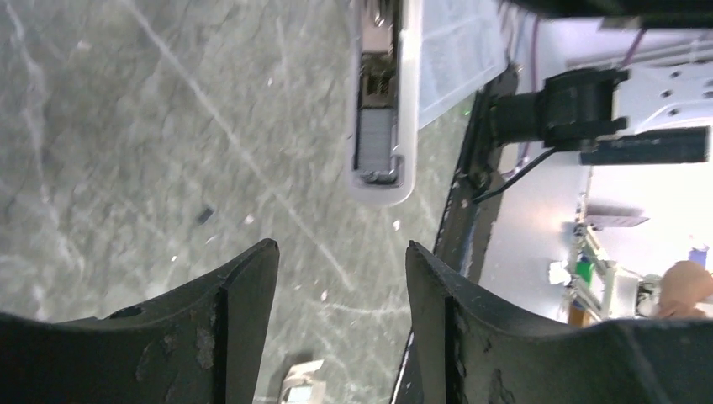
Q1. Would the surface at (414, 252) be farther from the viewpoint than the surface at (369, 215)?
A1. no

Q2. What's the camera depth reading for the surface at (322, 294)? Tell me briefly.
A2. In this image, the depth of the surface at (322, 294) is roughly 301 mm.

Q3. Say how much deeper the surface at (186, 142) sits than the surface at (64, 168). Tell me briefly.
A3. Relative to the surface at (64, 168), the surface at (186, 142) is further back by 41 mm.

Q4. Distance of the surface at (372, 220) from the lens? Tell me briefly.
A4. Measured from the camera, the surface at (372, 220) is 340 mm away.

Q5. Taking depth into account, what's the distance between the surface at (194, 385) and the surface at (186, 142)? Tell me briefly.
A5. The surface at (186, 142) lies at a distance from the surface at (194, 385) of about 179 mm.

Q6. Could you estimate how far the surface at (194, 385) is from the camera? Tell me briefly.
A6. The z-distance from the camera to the surface at (194, 385) is 74 mm.

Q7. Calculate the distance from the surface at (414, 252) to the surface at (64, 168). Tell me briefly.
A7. distance from the surface at (414, 252) to the surface at (64, 168) is roughly 178 mm

